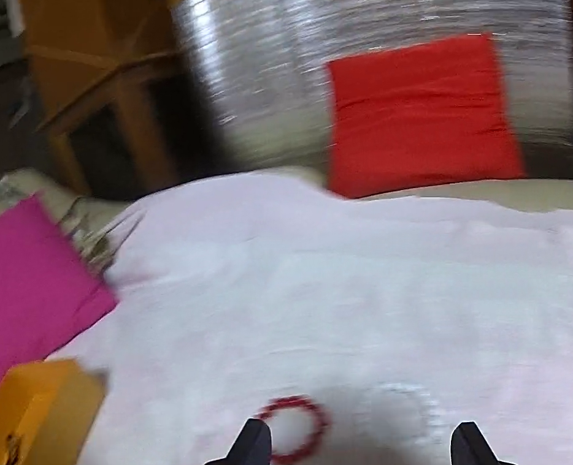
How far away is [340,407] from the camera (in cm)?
26.7

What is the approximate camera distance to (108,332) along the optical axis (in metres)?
0.53

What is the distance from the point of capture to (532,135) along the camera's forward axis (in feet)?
2.61

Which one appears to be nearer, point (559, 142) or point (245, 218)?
point (245, 218)

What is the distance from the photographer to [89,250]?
68.7 centimetres

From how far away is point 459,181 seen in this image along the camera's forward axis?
685mm

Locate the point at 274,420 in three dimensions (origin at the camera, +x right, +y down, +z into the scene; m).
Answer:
(-0.013, 0.150, 0.277)

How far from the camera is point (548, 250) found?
13.99 inches

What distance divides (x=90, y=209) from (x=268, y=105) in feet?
1.83

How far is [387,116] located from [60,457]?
0.81 meters

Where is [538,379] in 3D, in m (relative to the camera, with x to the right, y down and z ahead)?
(0.190, 0.104, 0.222)

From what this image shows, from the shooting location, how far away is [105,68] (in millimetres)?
881

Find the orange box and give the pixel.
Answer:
[27, 448]

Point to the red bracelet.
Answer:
(297, 432)

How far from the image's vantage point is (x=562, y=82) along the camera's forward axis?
689 millimetres

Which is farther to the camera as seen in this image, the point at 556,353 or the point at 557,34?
the point at 557,34

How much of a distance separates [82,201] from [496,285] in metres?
1.00

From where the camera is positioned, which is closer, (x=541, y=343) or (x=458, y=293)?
(x=541, y=343)

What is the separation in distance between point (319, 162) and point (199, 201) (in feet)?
1.50

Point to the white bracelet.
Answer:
(410, 405)
